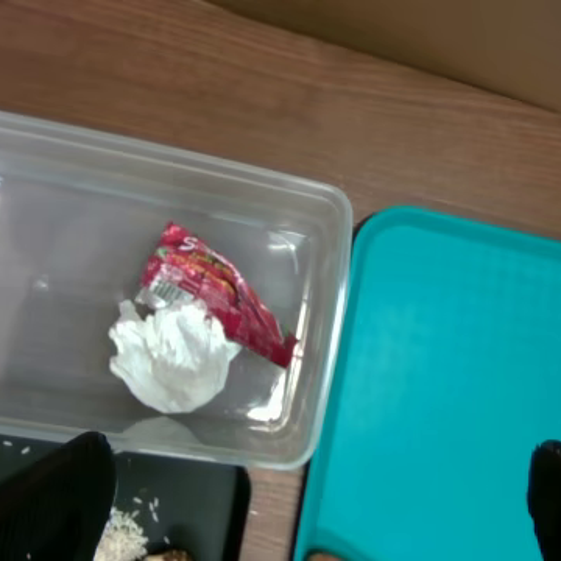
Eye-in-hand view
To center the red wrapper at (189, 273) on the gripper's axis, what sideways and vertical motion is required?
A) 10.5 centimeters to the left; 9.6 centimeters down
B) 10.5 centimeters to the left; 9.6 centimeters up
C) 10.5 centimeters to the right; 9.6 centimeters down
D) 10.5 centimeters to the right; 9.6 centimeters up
A
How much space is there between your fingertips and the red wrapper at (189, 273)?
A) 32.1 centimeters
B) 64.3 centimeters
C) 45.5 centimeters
A
